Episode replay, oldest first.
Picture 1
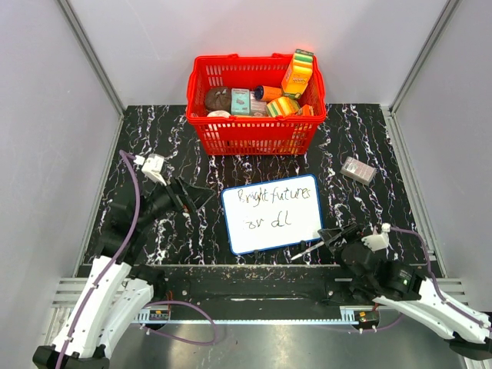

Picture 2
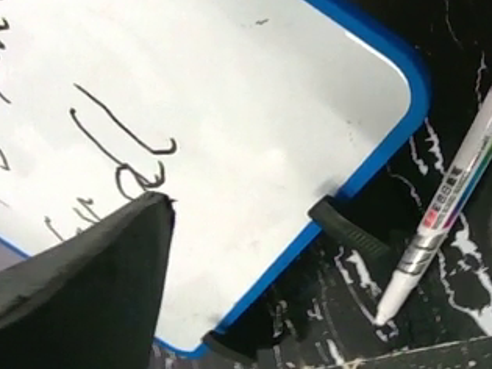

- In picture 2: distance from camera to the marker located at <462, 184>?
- ~196mm.
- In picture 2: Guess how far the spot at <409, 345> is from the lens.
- ~254mm.
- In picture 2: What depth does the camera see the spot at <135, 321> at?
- ~134mm.
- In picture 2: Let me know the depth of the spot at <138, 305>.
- ~136mm.
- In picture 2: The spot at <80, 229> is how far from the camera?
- ~346mm.
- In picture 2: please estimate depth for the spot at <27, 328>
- ~90mm.
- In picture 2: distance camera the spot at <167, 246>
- ~159mm.
